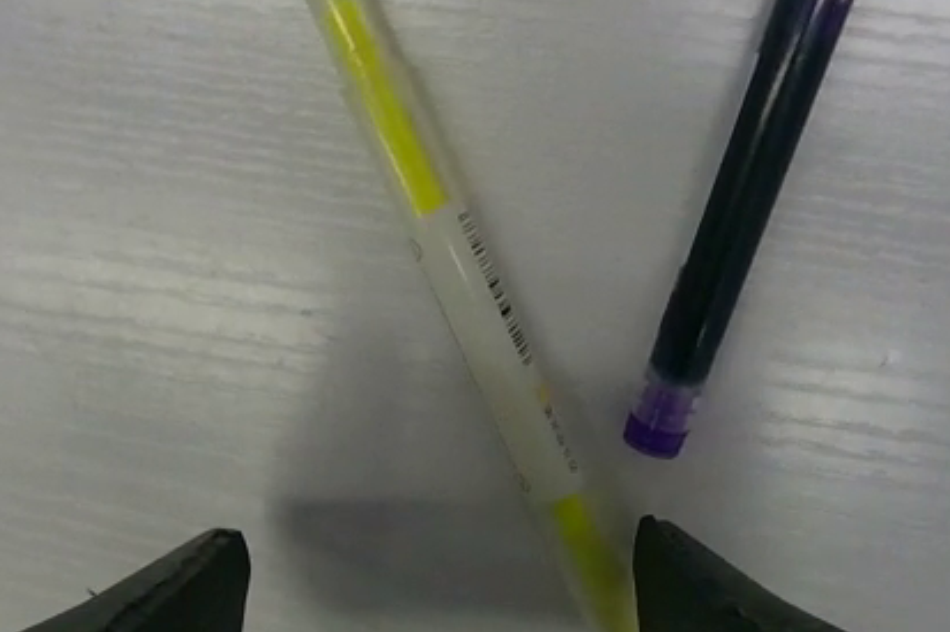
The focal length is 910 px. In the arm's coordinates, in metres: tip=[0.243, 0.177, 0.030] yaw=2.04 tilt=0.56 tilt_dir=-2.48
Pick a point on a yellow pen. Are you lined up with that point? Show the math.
Yellow pen: at (449, 249)
Going straight down, the gripper lands at: (446, 526)
Error right in the image ≈ 0.002 m
Error up in the image ≈ 0.047 m
Image right, in the arm's axes = (cos(yaw), sin(yaw)) = (cos(2.04), sin(2.04)) = (-0.452, 0.892)
Image up, in the arm's axes = (-sin(yaw), cos(yaw)) = (-0.892, -0.452)
Move = error right × image right + error up × image up = 0.002 × (-0.452, 0.892) + 0.047 × (-0.892, -0.452) = (-0.043, -0.019) m
Goal = tip + move = (0.243, 0.177) + (-0.043, -0.019) = (0.200, 0.158) m
Length of the move = √((-0.043)² + (-0.019)²) = 0.047 m
Lined up (within 0.02 m)? 0.047 ≥ 0.02, so no
